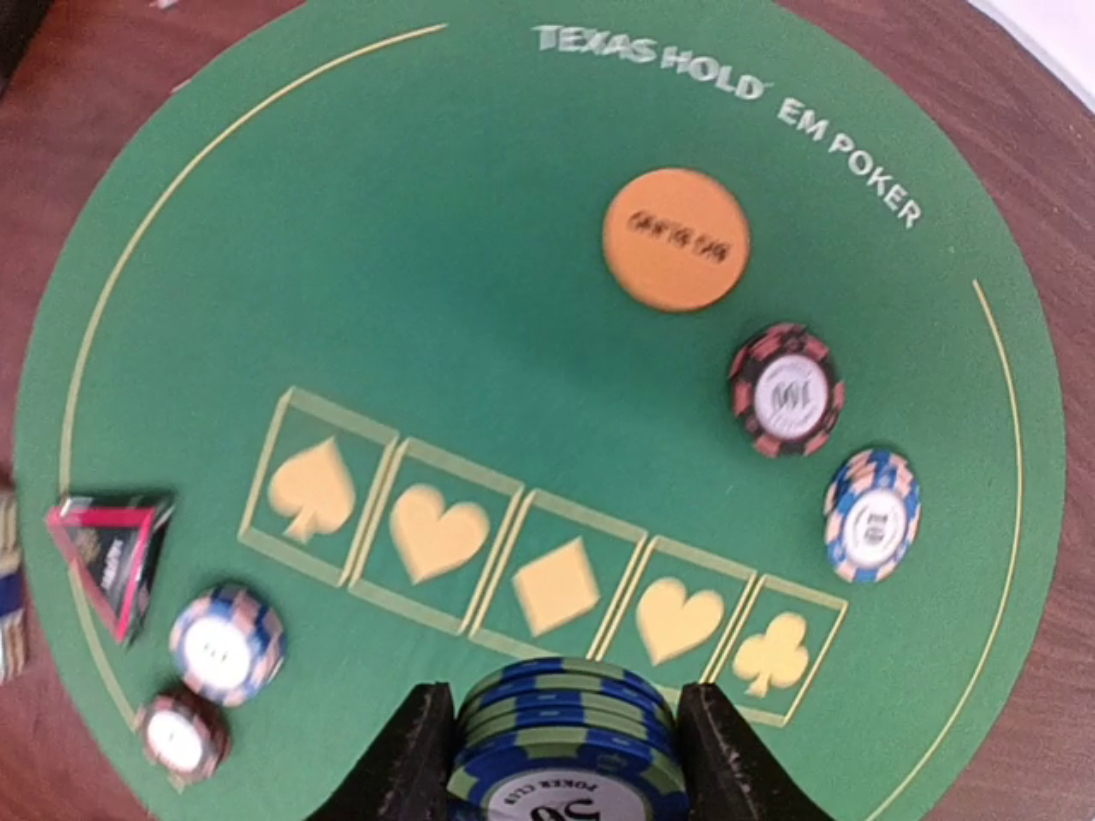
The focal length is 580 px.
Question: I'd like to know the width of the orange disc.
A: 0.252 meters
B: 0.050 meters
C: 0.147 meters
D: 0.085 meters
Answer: B

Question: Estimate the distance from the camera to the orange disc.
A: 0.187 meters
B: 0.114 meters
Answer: A

